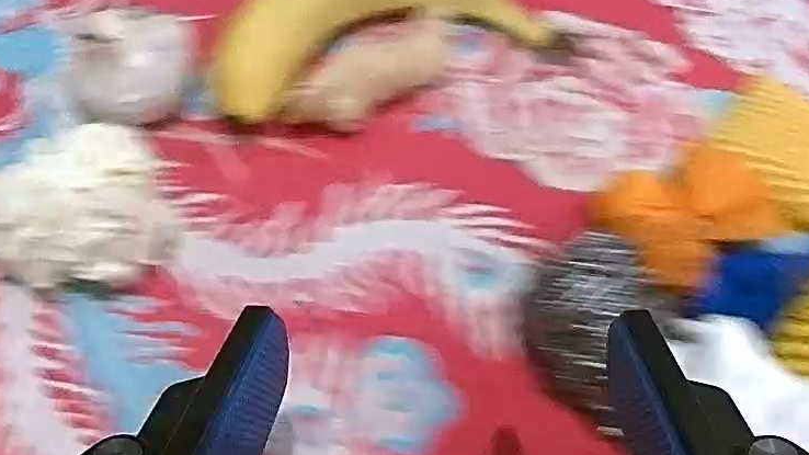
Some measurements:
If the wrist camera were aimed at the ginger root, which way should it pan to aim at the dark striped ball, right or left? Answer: right
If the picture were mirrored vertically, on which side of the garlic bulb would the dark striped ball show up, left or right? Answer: right
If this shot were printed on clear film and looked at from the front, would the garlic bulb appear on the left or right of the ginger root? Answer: left
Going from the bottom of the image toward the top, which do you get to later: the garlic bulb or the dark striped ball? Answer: the garlic bulb
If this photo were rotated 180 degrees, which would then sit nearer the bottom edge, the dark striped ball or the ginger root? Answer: the ginger root
